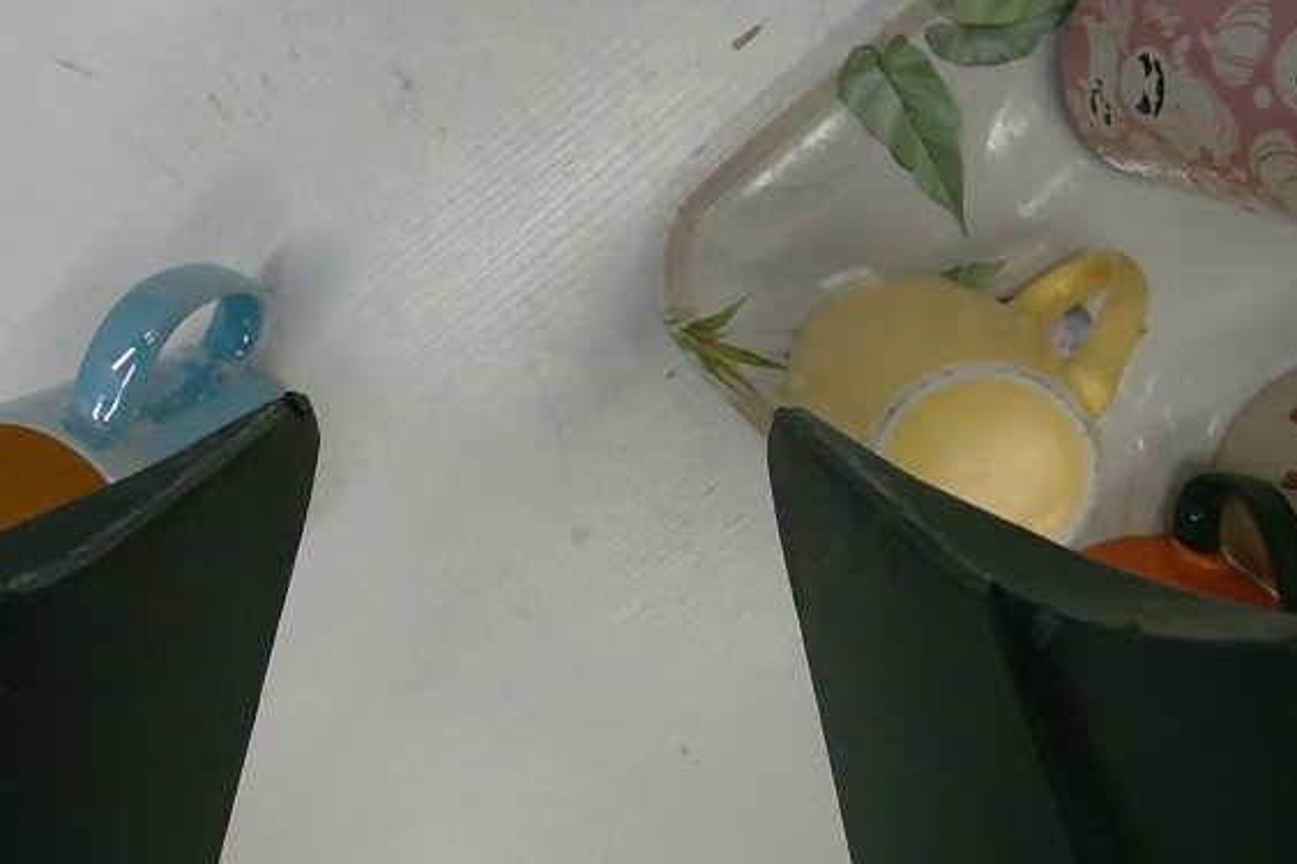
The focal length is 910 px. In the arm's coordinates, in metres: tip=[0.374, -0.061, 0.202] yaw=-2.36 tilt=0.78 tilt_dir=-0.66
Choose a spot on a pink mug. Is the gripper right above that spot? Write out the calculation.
Pink mug: at (1187, 28)
Spot straight below the gripper: (623, 310)
Gap right in the image ≈ 0.145 m
Gap up in the image ≈ 0.081 m
Image right, in the arm's axes = (cos(yaw), sin(yaw)) = (cos(-2.36), sin(-2.36)) = (-0.710, -0.704)
Image up, in the arm's axes = (-sin(yaw), cos(yaw)) = (0.704, -0.710)
Move = gap right × image right + gap up × image up = 0.145 × (-0.710, -0.704) + 0.081 × (0.704, -0.710) = (-0.046, -0.160) m
New position = tip + move = (0.374, -0.061) + (-0.046, -0.160) = (0.328, -0.221) m
Length of the move = √((-0.046)² + (-0.160)²) = 0.166 m
Lined up (within 0.02 m)? 0.166 ≥ 0.02, so no
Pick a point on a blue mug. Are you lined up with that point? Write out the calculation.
Blue mug: at (10, 461)
Spot straight below the gripper: (623, 310)
Gap right in the image ≈ -0.180 m
Gap up in the image ≈ -0.041 m
Image right, in the arm's axes = (cos(yaw), sin(yaw)) = (cos(-2.36), sin(-2.36)) = (-0.710, -0.704)
Image up, in the arm's axes = (-sin(yaw), cos(yaw)) = (0.704, -0.710)
Move = gap right × image right + gap up × image up = -0.180 × (-0.710, -0.704) + (-0.041) × (0.704, -0.710) = (0.099, 0.156) m
New position = tip + move = (0.374, -0.061) + (0.099, 0.156) = (0.473, 0.095) m
Length of the move = √(0.099² + 0.156²) = 0.185 m
Lined up (within 0.02 m)? 0.185 ≥ 0.02, so no
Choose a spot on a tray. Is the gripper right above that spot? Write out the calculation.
Tray: at (805, 208)
Spot straight below the gripper: (623, 310)
Gap right in the image ≈ 0.064 m
Gap up in the image ≈ 0.038 m
Image right, in the arm's axes = (cos(yaw), sin(yaw)) = (cos(-2.36), sin(-2.36)) = (-0.710, -0.704)
Image up, in the arm's axes = (-sin(yaw), cos(yaw)) = (0.704, -0.710)
Move = gap right × image right + gap up × image up = 0.064 × (-0.710, -0.704) + 0.038 × (0.704, -0.710) = (-0.019, -0.072) m
New position = tip + move = (0.374, -0.061) + (-0.019, -0.072) = (0.355, -0.133) m
Length of the move = √((-0.019)² + (-0.072)²) = 0.074 m
Lined up (within 0.02 m)? 0.074 ≥ 0.02, so no
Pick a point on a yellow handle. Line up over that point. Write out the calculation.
Yellow handle: at (1095, 369)
Spot straight below the gripper: (623, 310)
Gap right in the image ≈ 0.129 m
Gap up in the image ≈ -0.004 m
Image right, in the arm's axes = (cos(yaw), sin(yaw)) = (cos(-2.36), sin(-2.36)) = (-0.710, -0.704)
Image up, in the arm's axes = (-sin(yaw), cos(yaw)) = (0.704, -0.710)
Move = gap right × image right + gap up × image up = 0.129 × (-0.710, -0.704) + (-0.004) × (0.704, -0.710) = (-0.094, -0.088) m
New position = tip + move = (0.374, -0.061) + (-0.094, -0.088) = (0.280, -0.149) m
Length of the move = √((-0.094)² + (-0.088)²) = 0.129 m
Lined up before the move (within 0.02 m)? 0.129 ≥ 0.02, so no
